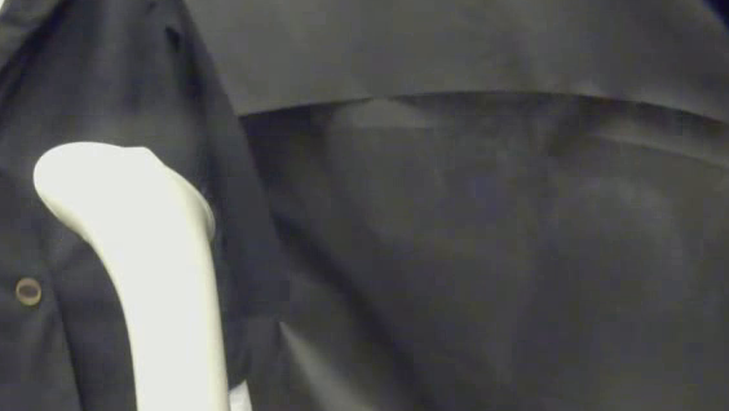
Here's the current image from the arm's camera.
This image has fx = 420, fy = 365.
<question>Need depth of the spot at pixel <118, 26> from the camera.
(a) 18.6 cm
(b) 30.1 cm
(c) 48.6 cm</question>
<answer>b</answer>
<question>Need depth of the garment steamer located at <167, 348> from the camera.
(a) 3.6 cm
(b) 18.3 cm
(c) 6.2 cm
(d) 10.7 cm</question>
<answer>d</answer>
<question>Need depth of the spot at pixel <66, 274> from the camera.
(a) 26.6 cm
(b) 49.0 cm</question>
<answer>a</answer>
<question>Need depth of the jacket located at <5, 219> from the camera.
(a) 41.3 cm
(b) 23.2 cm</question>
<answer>b</answer>
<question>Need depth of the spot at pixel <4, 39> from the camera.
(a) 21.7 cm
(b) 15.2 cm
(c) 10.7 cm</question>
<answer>a</answer>
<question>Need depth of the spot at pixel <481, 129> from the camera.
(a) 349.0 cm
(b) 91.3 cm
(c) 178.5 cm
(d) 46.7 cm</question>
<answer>d</answer>
